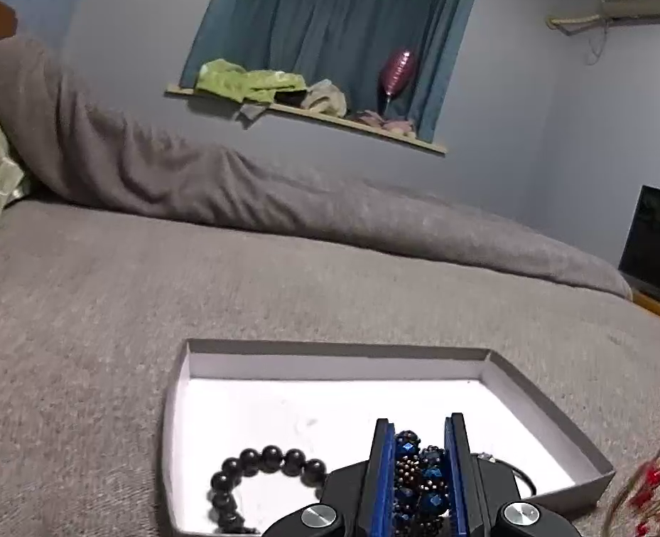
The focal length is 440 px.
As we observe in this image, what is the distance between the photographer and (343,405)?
1.123ft

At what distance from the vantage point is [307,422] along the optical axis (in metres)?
0.314

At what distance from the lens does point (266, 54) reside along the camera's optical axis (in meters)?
2.704

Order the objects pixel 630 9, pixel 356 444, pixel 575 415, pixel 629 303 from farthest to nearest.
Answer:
pixel 630 9, pixel 629 303, pixel 575 415, pixel 356 444

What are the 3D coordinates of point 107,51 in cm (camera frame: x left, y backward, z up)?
(121.0, -187.3, 113.8)

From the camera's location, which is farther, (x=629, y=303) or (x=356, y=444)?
(x=629, y=303)

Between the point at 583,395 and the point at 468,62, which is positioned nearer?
the point at 583,395

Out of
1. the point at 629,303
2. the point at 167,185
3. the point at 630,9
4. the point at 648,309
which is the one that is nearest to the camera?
the point at 167,185

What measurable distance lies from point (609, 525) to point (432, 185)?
8.316ft

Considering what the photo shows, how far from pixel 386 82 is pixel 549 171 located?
126.3 cm

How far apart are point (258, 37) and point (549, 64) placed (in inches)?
77.37

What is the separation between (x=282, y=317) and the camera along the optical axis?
50.9 centimetres

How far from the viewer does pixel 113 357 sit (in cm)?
34.6

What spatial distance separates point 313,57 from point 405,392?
2845 millimetres

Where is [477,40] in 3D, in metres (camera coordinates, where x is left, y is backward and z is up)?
(-0.832, -2.375, 1.463)

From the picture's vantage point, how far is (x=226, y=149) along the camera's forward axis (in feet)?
3.159

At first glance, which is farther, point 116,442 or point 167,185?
point 167,185

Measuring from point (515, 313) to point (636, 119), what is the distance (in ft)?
6.736

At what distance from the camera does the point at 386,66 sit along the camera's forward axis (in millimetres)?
2864

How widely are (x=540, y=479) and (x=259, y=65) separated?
2.947 meters

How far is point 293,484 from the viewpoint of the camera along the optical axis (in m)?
0.247

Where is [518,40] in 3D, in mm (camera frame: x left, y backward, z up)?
(-1147, -2431, 1556)

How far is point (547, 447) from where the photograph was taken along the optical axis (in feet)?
1.025
